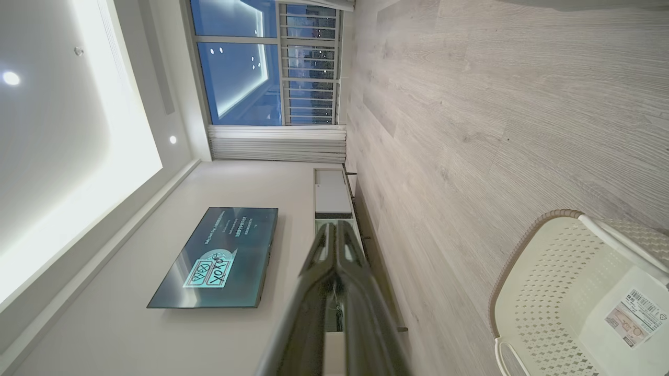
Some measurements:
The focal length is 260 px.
[INFO] additional distance the surface at 215,77 beyond the surface at 404,152: 247 cm
[INFO] less depth (the surface at 192,250 vs the surface at 176,147): the surface at 192,250
[INFO] the surface at 50,144 camera range: 216 cm
[INFO] far object the surface at 157,227 vs the surface at 499,87: the surface at 157,227
[INFO] the surface at 192,250–the surface at 157,227 distance: 75 cm
